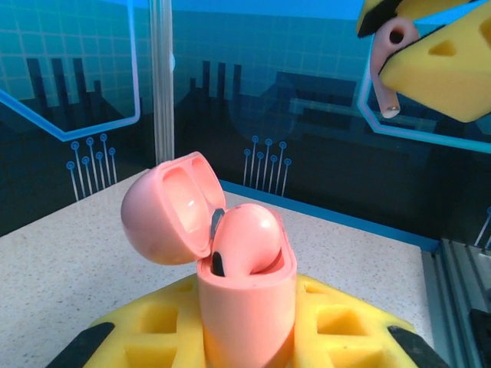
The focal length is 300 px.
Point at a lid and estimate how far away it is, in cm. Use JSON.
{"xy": [169, 206], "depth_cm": 5.6}
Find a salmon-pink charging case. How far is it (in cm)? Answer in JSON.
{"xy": [178, 220], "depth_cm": 5.8}
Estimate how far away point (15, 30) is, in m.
0.481
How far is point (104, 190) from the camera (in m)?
0.714
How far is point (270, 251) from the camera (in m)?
0.062
